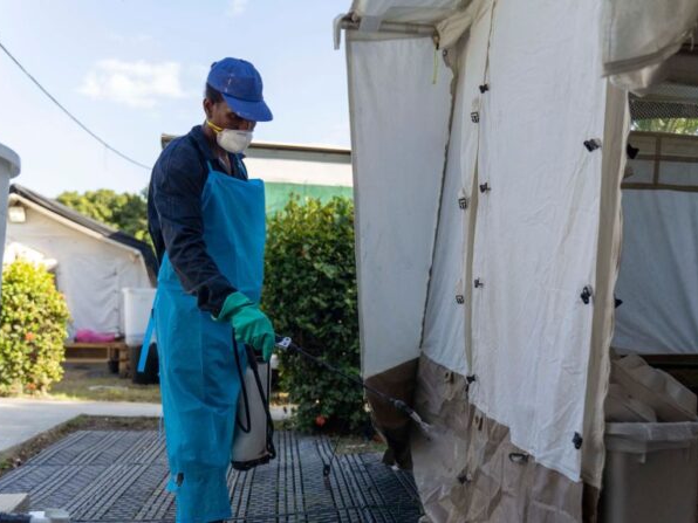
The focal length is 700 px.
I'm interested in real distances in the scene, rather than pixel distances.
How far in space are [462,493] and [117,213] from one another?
926 inches

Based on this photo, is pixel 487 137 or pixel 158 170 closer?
pixel 158 170

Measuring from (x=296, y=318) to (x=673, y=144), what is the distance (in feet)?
9.98

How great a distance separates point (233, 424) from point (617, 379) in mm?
1425

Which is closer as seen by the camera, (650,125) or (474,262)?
(474,262)

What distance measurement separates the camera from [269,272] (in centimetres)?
586

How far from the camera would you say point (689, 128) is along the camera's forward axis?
14.0ft

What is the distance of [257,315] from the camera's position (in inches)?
95.1

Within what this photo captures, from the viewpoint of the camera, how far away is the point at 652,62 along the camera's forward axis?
5.69 ft

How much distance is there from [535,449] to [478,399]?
728 millimetres

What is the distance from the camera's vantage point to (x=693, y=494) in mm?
2233

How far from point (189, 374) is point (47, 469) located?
277cm

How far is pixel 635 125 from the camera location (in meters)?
4.24

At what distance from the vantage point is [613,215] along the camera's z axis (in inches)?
83.9

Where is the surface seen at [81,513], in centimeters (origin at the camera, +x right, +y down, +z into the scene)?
(-144, 135, 381)

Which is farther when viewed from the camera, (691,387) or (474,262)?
(691,387)

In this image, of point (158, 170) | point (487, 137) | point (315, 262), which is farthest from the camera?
point (315, 262)

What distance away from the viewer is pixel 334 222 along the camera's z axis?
597cm

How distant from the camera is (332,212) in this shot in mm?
5982

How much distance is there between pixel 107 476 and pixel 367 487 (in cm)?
169

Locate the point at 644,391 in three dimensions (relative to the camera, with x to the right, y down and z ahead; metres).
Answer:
(0.98, 0.43, 2.28)

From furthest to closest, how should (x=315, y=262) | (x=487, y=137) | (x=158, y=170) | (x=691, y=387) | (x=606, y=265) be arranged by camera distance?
(x=315, y=262)
(x=691, y=387)
(x=487, y=137)
(x=158, y=170)
(x=606, y=265)

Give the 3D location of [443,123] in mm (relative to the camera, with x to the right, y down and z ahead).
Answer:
(573, -840, 4236)
